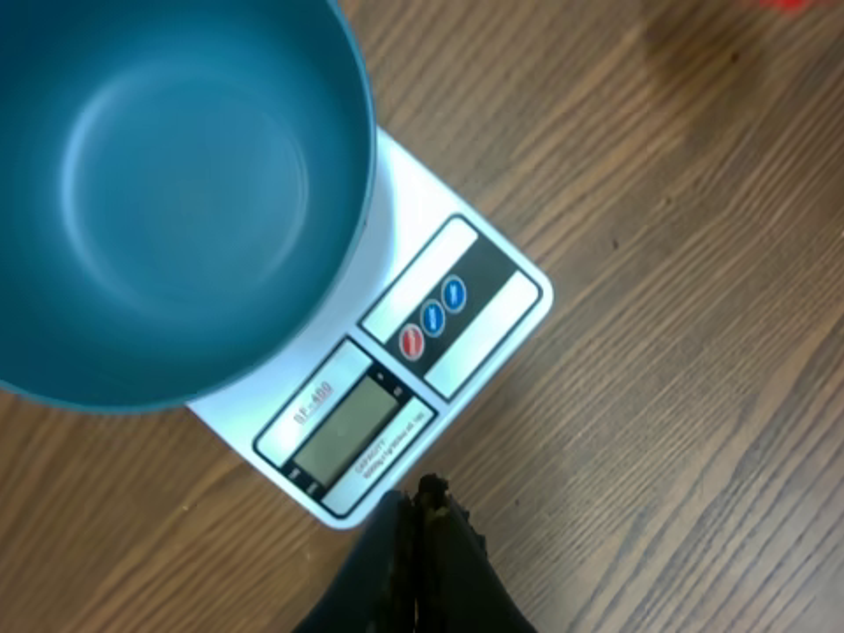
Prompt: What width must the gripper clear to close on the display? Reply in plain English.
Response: Close to 2.1 centimetres.

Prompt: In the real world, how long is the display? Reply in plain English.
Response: around 5.2 centimetres

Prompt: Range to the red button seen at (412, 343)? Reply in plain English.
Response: It's 26.0 centimetres away.

